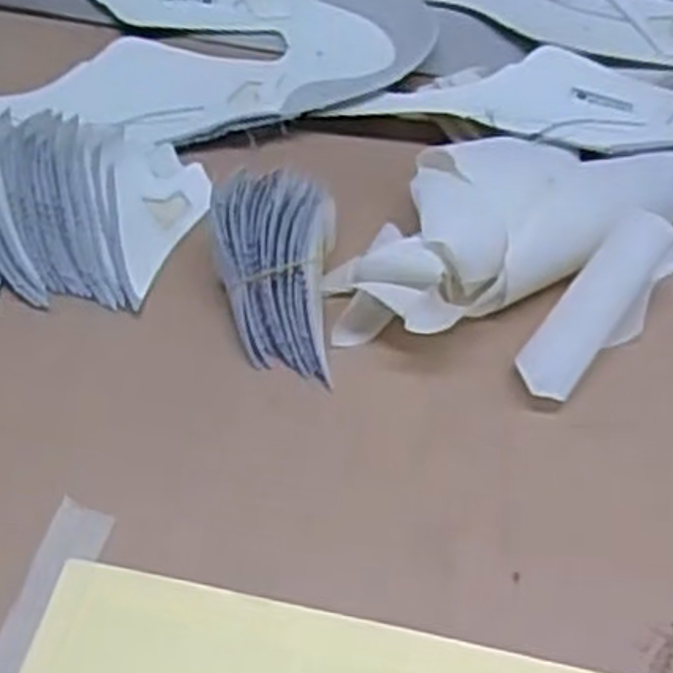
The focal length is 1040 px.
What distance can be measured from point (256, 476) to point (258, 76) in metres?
0.244

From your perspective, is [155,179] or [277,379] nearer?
[277,379]

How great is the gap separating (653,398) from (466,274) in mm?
97

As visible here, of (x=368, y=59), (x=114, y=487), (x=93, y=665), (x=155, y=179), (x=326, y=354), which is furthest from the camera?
(x=368, y=59)

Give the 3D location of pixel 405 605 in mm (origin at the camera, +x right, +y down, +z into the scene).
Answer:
(26, 100, 385)

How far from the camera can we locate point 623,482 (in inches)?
16.58

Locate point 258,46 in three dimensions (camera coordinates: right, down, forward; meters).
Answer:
(-0.044, -0.163, 0.590)

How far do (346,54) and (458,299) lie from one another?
0.633 ft

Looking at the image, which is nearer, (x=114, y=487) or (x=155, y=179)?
(x=114, y=487)

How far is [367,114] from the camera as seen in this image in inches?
21.50

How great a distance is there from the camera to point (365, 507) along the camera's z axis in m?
0.412

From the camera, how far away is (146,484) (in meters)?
0.415

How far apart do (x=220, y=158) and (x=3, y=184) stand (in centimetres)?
11.0

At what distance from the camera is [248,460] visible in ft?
1.400

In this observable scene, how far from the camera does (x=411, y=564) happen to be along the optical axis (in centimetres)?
39.6

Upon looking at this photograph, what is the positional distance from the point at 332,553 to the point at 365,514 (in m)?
0.021

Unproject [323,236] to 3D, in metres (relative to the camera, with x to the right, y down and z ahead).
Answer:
(-0.006, -0.046, 0.479)

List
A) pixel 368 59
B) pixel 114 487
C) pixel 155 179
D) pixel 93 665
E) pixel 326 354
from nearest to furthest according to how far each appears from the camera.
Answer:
pixel 93 665 → pixel 114 487 → pixel 326 354 → pixel 155 179 → pixel 368 59

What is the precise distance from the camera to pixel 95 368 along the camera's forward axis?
0.446 m

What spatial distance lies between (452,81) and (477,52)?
0.031 m

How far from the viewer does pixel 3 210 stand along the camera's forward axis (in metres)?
0.465

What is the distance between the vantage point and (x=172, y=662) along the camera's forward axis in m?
0.366
